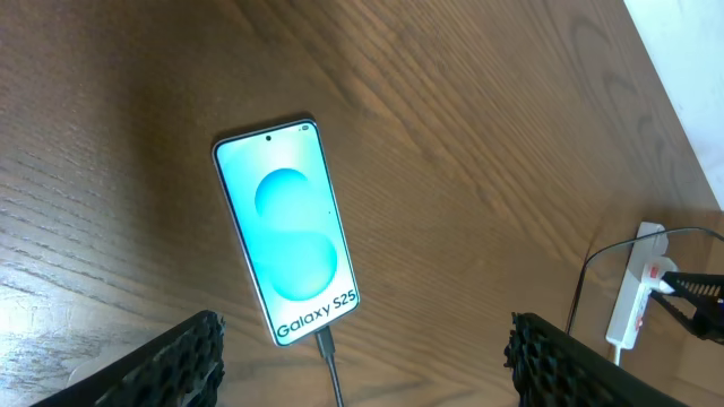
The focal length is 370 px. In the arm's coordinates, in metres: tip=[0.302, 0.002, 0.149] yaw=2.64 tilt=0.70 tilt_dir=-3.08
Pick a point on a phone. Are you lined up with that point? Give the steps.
Phone: pixel (269, 158)
Going straight down, the gripper lands at: (212, 235)
Gap right in the picture: about 0.033 m
Gap up in the picture: about 0.046 m
Picture right, in the arm's axes = (cos(yaw), sin(yaw)) = (cos(2.64), sin(2.64)) = (-0.877, 0.481)
Picture up, in the arm's axes = (-sin(yaw), cos(yaw)) = (-0.481, -0.877)
Move = gap right * picture right + gap up * picture up = 0.033 * (-0.877, 0.481) + 0.046 * (-0.481, -0.877) = (-0.051, -0.024) m
Target = tip + move = (0.302, 0.002) + (-0.051, -0.024) = (0.251, -0.022) m
Length of the move = sqrt((-0.051)^2 + (-0.024)^2) = 0.056 m
Lined up (within 0.02 m)? 0.056 >= 0.02, so no
